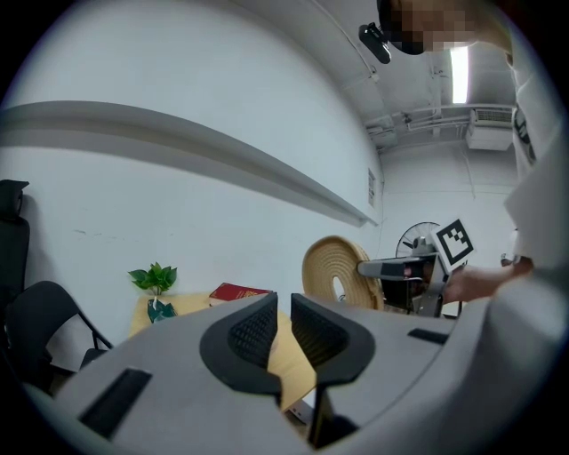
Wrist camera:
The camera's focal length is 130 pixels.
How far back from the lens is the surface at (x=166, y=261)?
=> 0.50 meters.
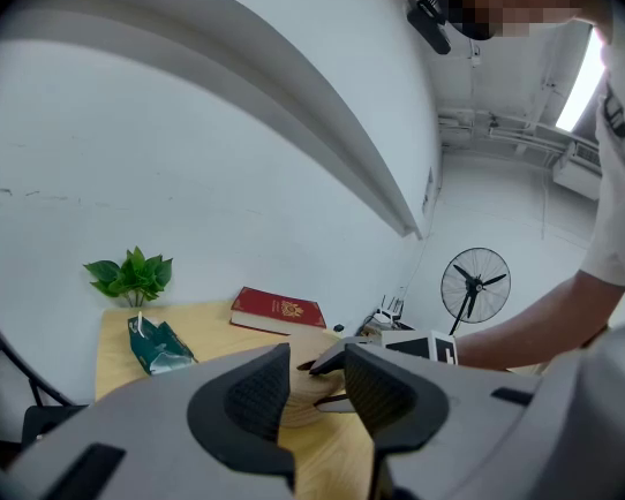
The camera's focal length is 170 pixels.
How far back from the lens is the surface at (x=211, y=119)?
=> 0.38 meters.
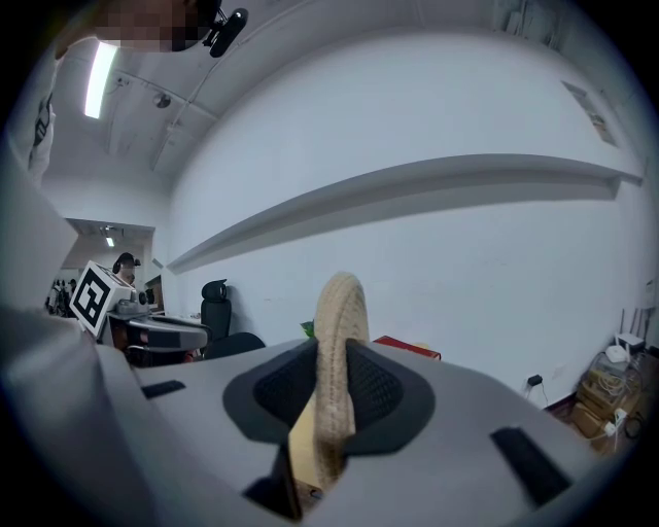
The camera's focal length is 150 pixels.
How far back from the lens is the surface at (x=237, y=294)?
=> 1.14 meters.
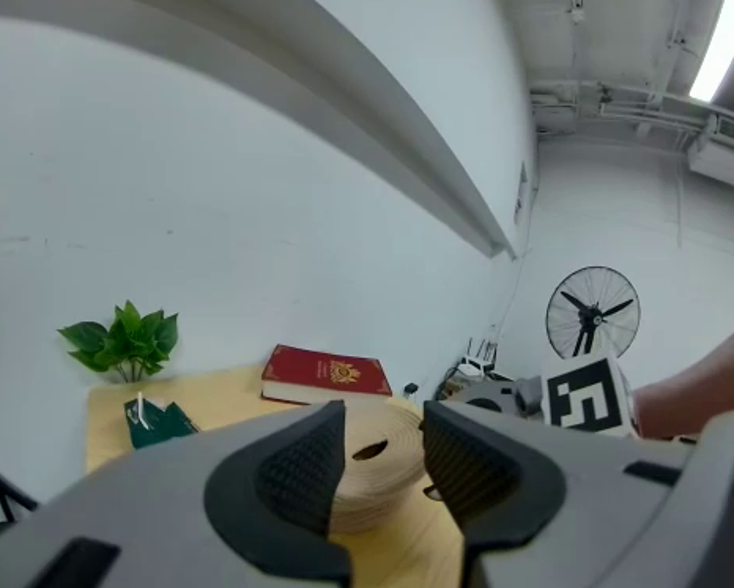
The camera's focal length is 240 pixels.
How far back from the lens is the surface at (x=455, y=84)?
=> 0.65 meters.
